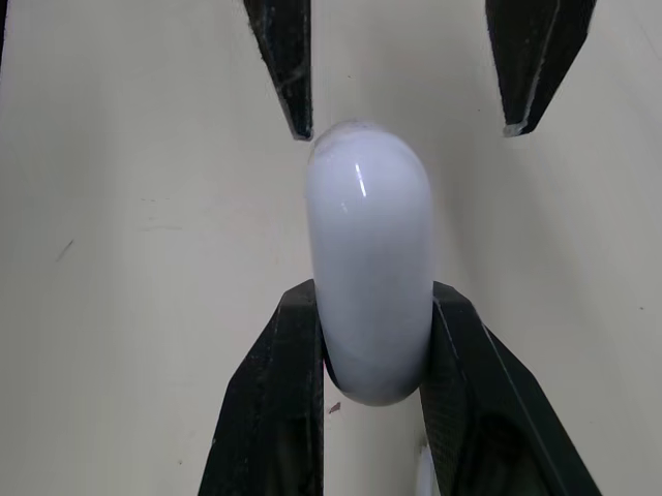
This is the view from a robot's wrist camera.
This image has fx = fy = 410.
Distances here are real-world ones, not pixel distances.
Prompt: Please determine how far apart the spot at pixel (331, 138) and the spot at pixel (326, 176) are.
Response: 1.0cm.

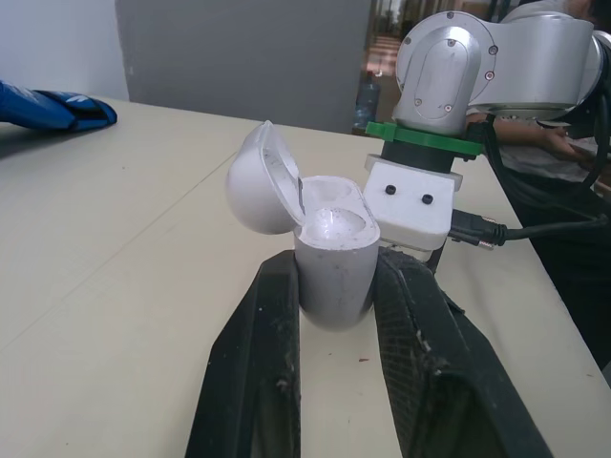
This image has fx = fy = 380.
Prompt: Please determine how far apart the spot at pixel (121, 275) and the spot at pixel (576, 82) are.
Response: 32.5cm.

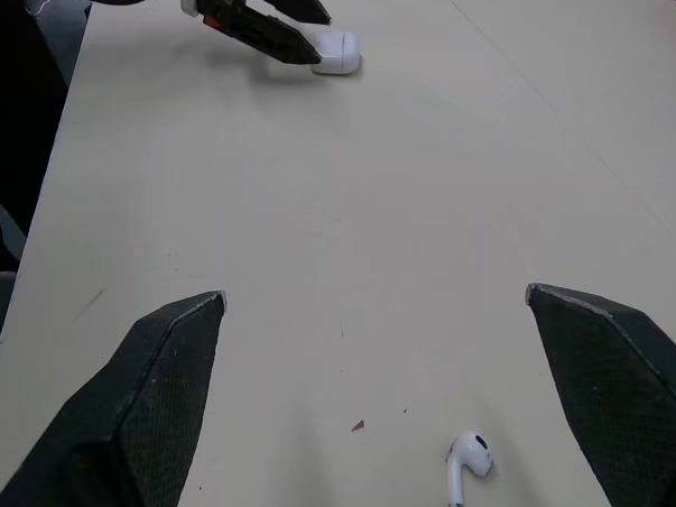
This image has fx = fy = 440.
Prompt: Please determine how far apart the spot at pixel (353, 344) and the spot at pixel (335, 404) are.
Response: 3.1cm.

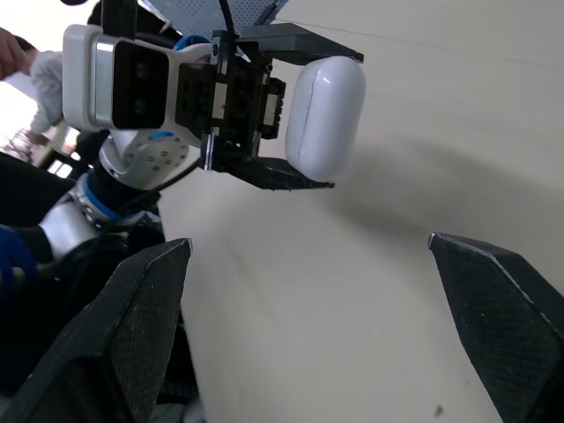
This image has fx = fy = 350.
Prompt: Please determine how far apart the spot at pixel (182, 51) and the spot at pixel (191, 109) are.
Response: 3.7cm.

